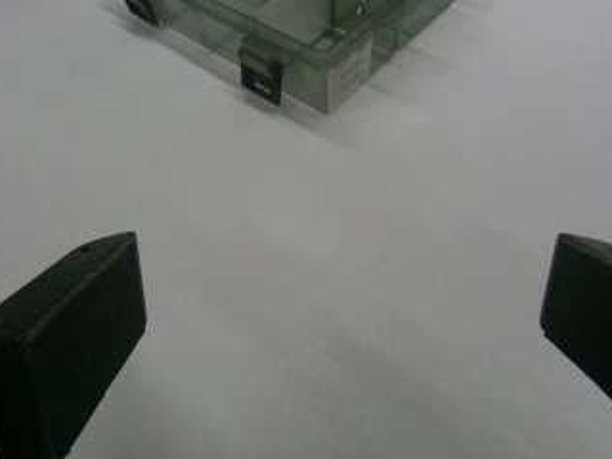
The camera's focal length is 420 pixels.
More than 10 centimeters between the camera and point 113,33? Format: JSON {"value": true}
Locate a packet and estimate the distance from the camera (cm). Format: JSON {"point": null, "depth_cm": null}
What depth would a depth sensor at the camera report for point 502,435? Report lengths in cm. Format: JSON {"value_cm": 14}
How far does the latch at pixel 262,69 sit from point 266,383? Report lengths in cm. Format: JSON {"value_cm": 15}
